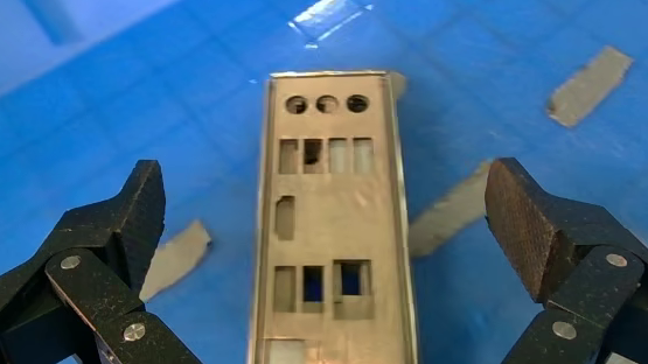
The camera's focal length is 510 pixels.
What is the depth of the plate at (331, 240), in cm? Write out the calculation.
Real size ≈ 4.5 cm
Opposite edges: (259, 230), (407, 224)
Size in the image = √((407 - 259)² + (230 - 224)²) = 148 px
Depth = focal length · real size / size in the image = 510 · 4.5 / 148 = 15.5 cm
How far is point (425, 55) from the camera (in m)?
0.207
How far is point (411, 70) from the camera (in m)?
0.204
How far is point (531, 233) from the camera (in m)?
0.128
